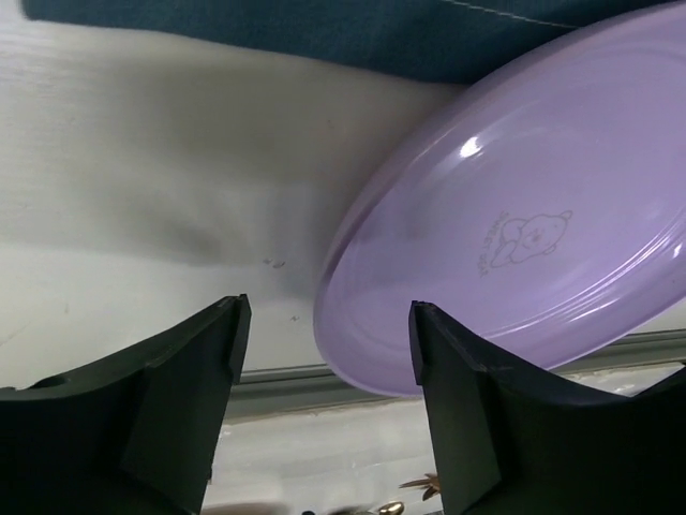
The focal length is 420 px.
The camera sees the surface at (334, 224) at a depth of 153 millimeters.
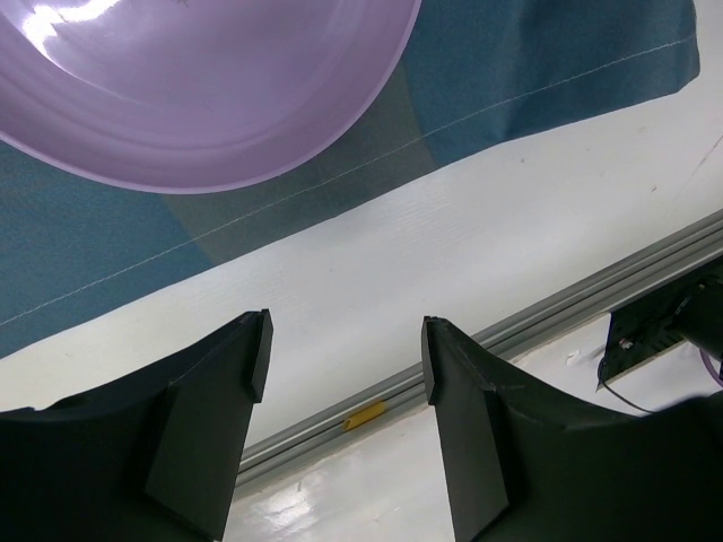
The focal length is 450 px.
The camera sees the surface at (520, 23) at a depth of 234 millimeters.
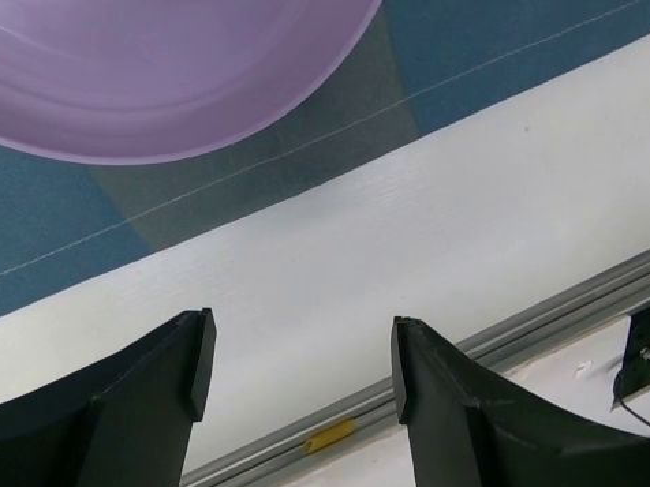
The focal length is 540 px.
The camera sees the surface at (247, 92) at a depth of 210 millimeters.
